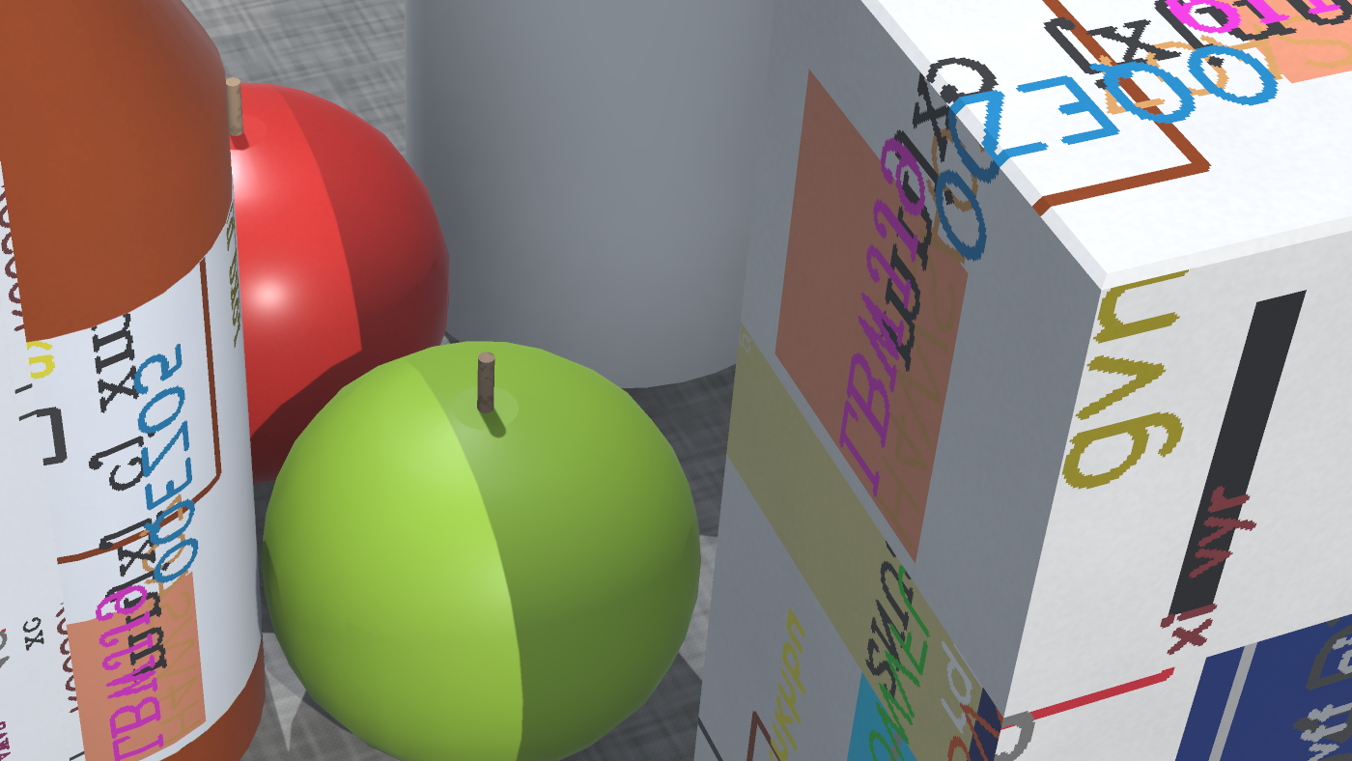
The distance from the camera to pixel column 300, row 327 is 16.4 in.
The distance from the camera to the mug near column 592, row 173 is 17.7 in.
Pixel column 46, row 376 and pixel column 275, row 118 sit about 4.3 in from each other.
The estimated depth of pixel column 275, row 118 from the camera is 16.9 in.
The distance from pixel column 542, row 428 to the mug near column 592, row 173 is 3.2 in.
